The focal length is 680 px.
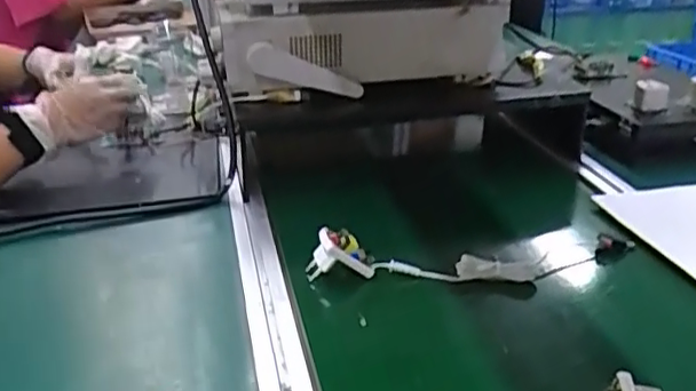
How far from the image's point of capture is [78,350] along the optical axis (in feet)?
1.94

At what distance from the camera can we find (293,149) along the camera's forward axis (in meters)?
1.15

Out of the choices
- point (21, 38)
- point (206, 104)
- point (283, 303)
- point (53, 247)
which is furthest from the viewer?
point (21, 38)

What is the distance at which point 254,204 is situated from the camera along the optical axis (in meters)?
0.82

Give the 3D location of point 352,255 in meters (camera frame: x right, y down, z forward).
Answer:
(0.004, 0.058, 0.652)

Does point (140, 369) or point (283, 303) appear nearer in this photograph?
point (140, 369)

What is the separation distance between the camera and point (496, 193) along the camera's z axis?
1143mm

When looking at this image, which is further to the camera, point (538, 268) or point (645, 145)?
point (645, 145)

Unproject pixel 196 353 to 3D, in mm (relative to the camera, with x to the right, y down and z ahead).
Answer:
(-126, 132, 563)

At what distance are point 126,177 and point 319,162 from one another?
1.328 ft

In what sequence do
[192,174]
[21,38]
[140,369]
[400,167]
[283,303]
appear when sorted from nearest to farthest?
[140,369] → [283,303] → [192,174] → [400,167] → [21,38]

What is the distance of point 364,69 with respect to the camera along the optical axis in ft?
2.96

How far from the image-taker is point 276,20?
0.81 meters

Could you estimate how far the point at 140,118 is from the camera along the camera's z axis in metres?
1.09

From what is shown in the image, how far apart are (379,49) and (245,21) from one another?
6.98 inches

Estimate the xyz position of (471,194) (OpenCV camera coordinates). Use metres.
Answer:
(0.229, -0.001, 1.258)

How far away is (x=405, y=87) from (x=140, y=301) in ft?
1.46

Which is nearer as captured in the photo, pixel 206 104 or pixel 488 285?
pixel 488 285

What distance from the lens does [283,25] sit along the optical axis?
82.5cm

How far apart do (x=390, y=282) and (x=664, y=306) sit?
0.26m

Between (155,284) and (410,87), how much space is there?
1.389 ft

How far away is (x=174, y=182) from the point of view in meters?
0.85

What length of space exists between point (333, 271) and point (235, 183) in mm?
215
